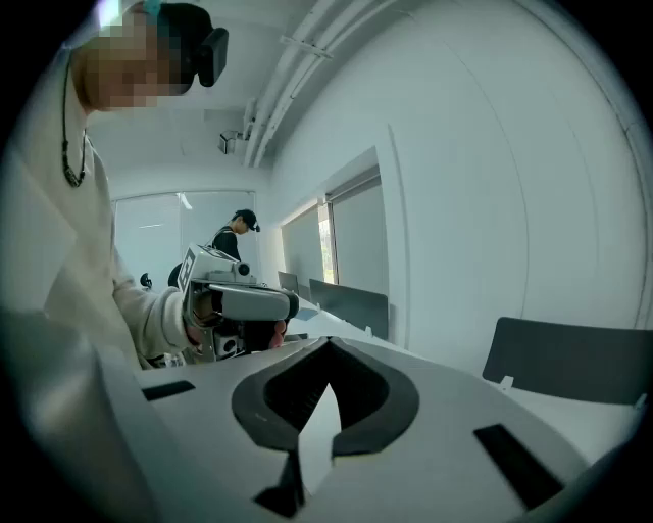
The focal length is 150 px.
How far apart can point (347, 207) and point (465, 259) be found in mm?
936

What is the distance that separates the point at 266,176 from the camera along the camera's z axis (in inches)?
90.03

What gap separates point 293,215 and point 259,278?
114.9 cm

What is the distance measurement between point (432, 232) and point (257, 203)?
242.8cm

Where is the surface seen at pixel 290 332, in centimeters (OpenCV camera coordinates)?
(-23.7, 42.6, 85.7)

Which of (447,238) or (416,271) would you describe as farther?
(416,271)

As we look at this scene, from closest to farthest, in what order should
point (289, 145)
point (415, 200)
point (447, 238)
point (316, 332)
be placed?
point (447, 238), point (415, 200), point (316, 332), point (289, 145)

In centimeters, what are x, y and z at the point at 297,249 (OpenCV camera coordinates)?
(-43.3, -15.3, 201.6)

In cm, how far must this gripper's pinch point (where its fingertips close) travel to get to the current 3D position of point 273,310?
5.6

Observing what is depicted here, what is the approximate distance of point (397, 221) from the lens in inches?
26.19

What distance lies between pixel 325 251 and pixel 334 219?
0.321m

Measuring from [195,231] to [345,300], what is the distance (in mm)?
2242

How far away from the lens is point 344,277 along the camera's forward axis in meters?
1.325

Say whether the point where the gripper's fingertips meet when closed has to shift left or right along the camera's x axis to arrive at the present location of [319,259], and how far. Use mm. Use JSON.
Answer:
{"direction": "left", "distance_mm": 97}

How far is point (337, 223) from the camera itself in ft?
4.384

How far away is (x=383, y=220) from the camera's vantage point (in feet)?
3.120

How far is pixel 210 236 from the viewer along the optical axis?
1864 millimetres

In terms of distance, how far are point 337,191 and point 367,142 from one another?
1.740 feet

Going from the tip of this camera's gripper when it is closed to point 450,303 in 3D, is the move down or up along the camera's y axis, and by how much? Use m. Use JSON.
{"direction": "down", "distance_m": 0.119}

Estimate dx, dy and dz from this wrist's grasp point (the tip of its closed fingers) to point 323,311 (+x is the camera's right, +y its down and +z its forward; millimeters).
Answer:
(-39, 331, 1045)

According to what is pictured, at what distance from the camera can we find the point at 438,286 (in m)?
0.557

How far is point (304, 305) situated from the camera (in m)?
1.311

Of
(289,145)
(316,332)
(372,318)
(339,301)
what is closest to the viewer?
(372,318)

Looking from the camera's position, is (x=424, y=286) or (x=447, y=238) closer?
(x=447, y=238)

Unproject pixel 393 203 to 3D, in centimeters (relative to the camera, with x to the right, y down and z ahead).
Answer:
(30.0, -27.2, 67.3)

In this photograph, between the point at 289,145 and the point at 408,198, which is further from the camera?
the point at 289,145

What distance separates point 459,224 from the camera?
18.61 inches
